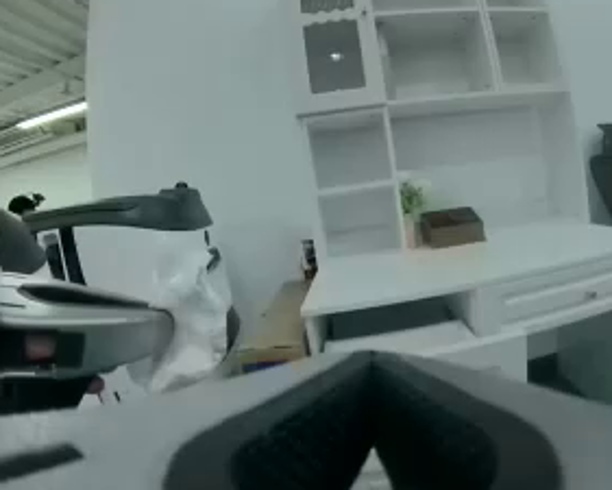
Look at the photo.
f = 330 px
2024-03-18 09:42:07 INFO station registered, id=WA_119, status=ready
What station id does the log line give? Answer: WA_119
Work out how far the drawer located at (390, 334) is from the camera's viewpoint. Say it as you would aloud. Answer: Seventy-eight centimetres.
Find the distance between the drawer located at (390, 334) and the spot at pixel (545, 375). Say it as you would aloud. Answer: One hundred two centimetres.
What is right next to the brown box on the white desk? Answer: A green plant
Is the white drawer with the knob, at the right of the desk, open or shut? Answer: The drawer with the knob is shut.
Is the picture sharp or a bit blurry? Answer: A bit blurry
